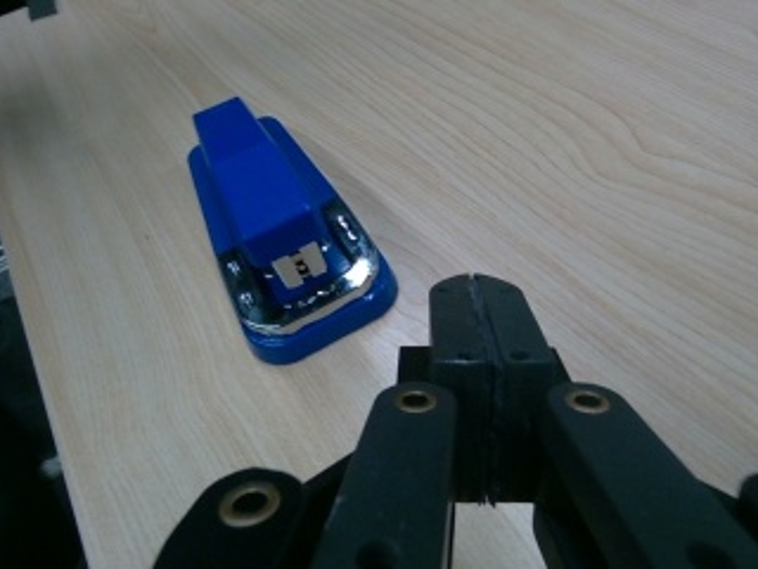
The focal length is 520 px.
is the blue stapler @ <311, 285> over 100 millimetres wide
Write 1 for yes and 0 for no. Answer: 0
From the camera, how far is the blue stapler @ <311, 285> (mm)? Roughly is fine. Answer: 176
